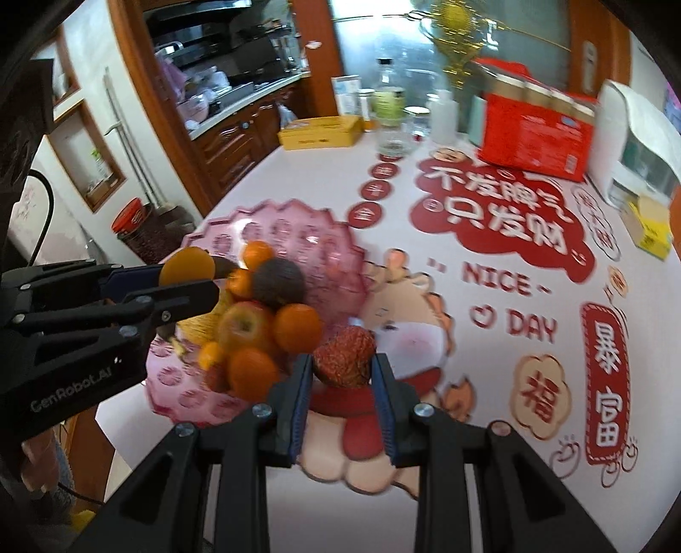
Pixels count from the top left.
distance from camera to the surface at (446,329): 10.0 inches
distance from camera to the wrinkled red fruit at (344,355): 4.6 inches
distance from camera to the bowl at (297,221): 11.8 inches
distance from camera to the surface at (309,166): 19.2 inches
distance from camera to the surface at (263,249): 11.4 inches
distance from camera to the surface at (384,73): 16.5 inches
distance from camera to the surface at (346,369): 4.5 inches
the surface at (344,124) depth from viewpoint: 19.5 inches
